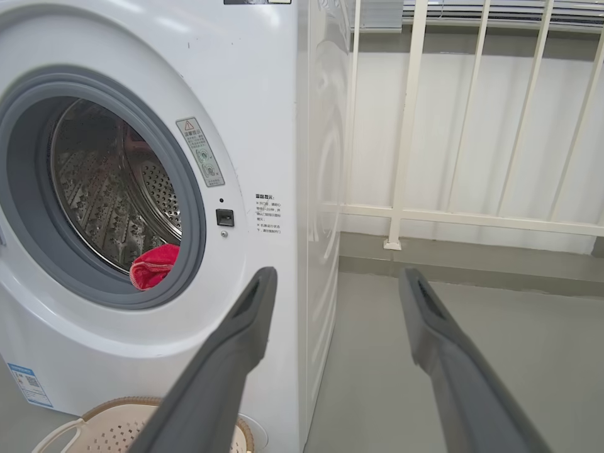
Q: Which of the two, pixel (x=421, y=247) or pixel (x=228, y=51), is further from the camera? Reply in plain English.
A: Pixel (x=421, y=247), by depth.
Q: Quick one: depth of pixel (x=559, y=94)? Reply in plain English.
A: Looks like 101.5 centimetres.
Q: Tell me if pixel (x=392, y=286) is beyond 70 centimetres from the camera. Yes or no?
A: yes
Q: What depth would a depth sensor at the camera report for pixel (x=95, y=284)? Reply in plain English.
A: Looks like 50.9 centimetres.
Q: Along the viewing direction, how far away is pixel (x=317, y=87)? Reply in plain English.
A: I'd estimate 38.8 centimetres.
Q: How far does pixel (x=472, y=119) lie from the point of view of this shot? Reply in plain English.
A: Approximately 112.6 centimetres.
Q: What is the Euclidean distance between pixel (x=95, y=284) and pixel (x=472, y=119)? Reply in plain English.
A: Somewhere around 124.2 centimetres.
